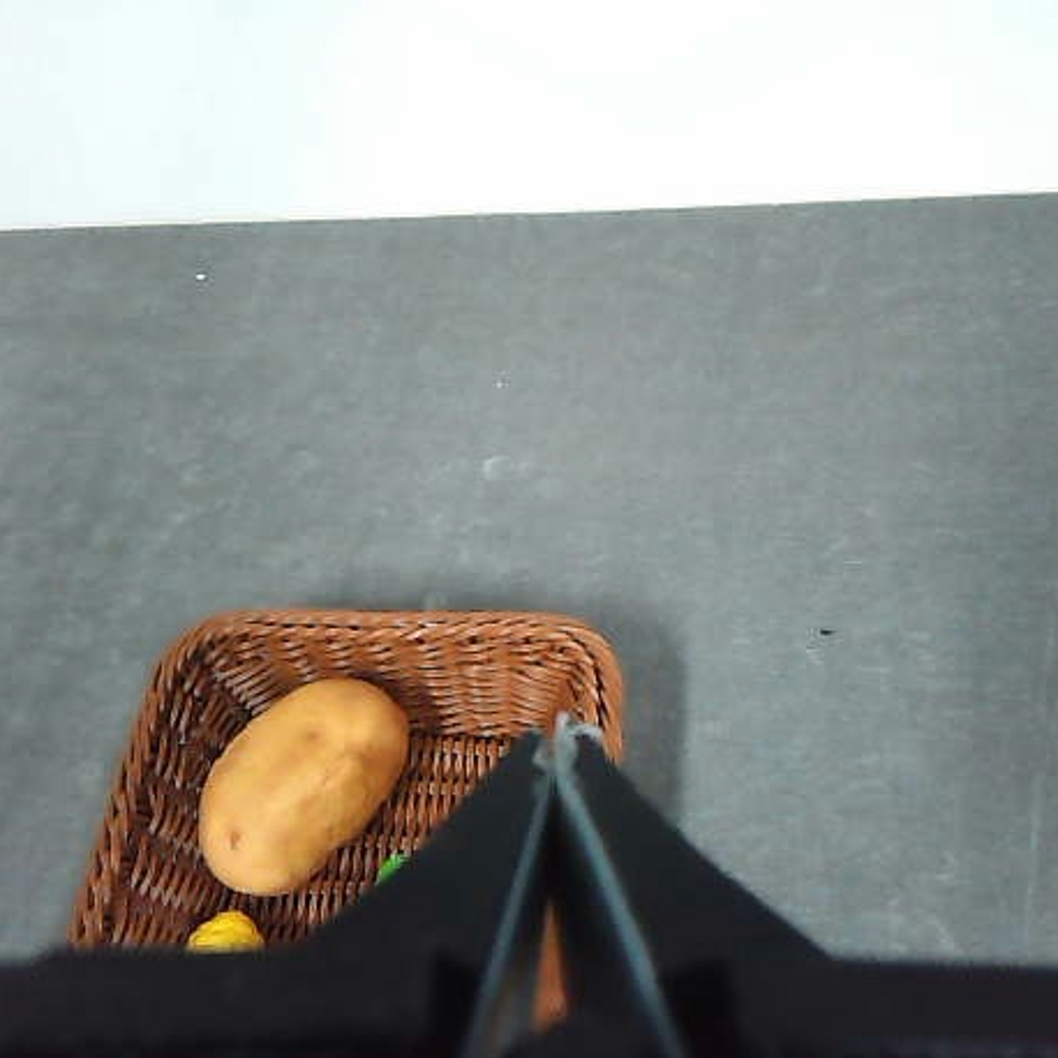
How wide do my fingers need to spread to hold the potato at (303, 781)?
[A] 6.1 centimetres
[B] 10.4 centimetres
[A] 6.1 centimetres
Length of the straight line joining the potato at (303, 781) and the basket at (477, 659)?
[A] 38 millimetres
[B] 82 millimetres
[B] 82 millimetres
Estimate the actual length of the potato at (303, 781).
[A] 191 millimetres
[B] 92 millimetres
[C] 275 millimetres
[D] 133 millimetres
[B] 92 millimetres
